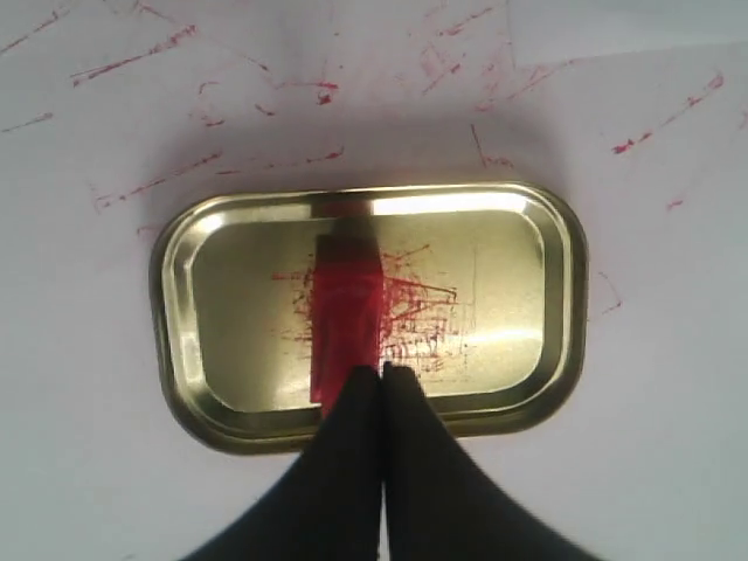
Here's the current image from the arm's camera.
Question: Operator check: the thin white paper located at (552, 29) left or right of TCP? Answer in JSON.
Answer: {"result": "right"}

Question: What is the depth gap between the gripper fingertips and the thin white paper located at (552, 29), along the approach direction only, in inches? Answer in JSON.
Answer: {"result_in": 3.4}

